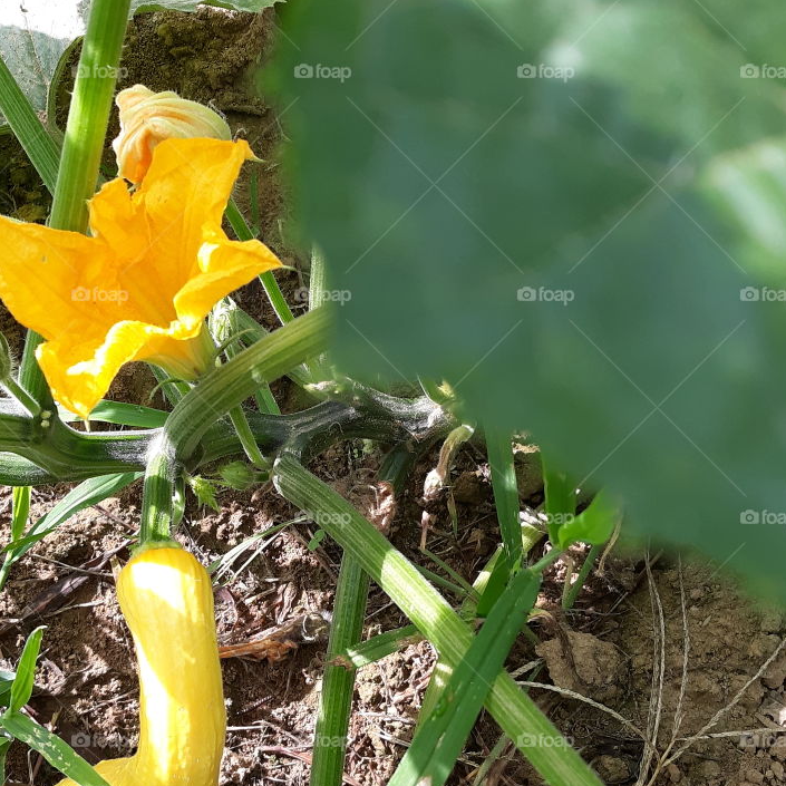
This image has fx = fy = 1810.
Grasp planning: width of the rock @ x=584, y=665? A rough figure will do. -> From the image, the width of the rock @ x=584, y=665 is estimated at 25 mm.
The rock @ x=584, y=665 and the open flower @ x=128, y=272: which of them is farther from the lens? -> Between the rock @ x=584, y=665 and the open flower @ x=128, y=272, the more distant from the lens is the rock.
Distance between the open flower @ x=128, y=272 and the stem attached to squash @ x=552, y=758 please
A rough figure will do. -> The open flower @ x=128, y=272 and the stem attached to squash @ x=552, y=758 are 221 mm apart.
